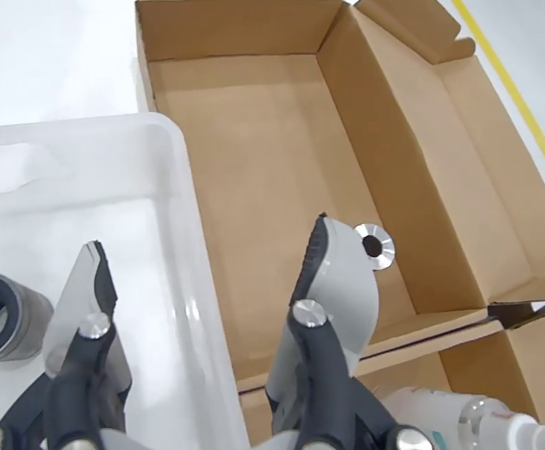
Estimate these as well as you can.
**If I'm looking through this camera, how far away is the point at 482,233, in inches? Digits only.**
12.5

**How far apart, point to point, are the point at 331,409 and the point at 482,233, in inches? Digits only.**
12.0

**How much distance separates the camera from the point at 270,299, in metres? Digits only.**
0.282

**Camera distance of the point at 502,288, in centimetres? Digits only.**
29.4

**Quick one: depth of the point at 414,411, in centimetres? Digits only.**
23.3

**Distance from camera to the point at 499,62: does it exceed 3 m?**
no

